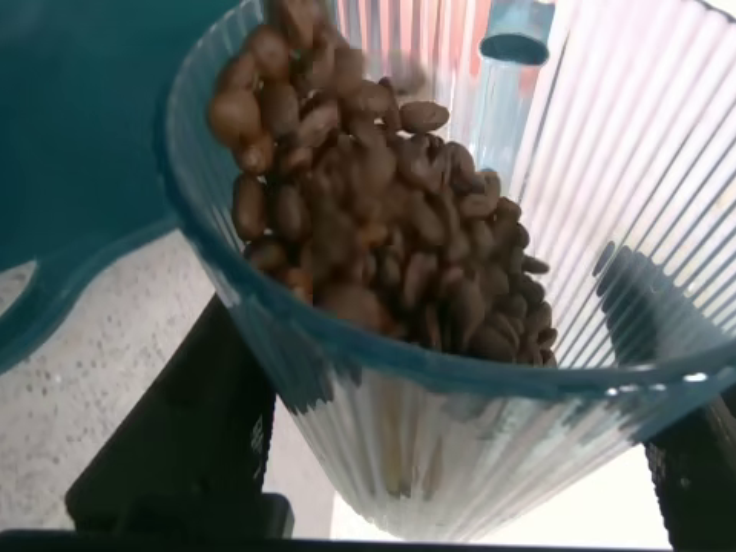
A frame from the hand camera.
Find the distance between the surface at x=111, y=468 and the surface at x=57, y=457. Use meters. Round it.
about 0.21 m
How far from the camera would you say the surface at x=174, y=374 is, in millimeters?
about 85 mm
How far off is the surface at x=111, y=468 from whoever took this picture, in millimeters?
about 70 mm
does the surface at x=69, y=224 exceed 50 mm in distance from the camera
yes
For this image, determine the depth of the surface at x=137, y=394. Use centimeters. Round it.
about 27 cm
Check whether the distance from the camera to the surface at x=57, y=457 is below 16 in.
yes
